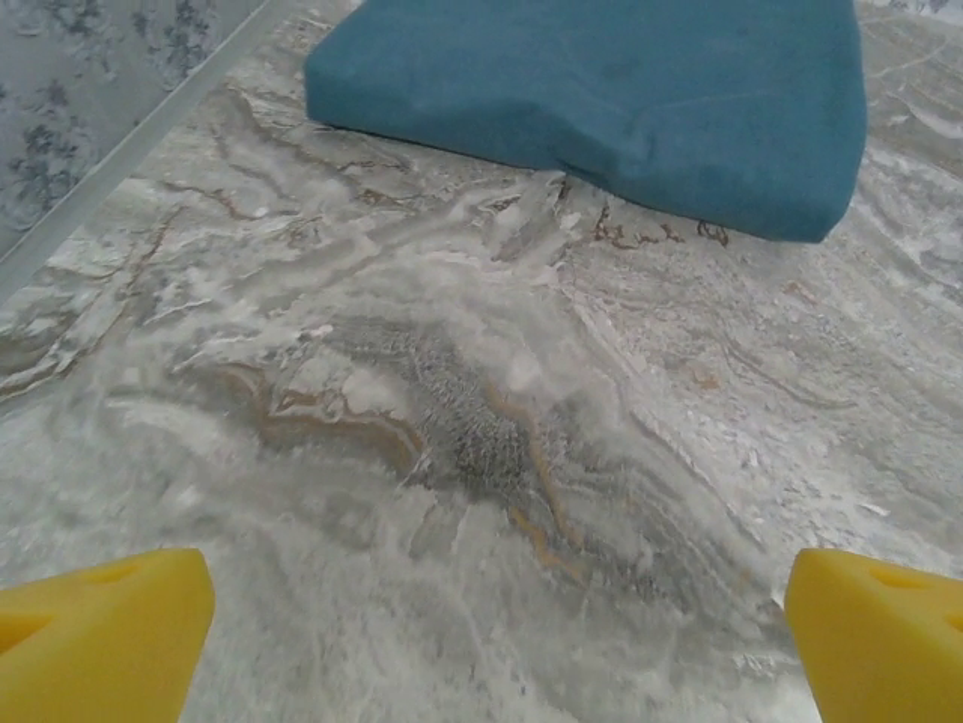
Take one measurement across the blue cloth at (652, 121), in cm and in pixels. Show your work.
Real span ~ 21.9 cm
Edge pixels: (318, 121), (865, 121)
Apparent span = 865 - 318 = 547 px
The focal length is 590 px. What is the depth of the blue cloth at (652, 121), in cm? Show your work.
Depth = focal length * real span / apparent span = 590 * 21.9 / 547 = 23.6 cm
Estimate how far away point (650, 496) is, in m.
0.189
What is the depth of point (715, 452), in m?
0.198
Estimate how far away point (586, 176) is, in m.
0.249
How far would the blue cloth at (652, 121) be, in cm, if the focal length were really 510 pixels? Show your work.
Depth = focal length * real span / apparent span = 510 * 21.9 / 547 = 20.4 cm
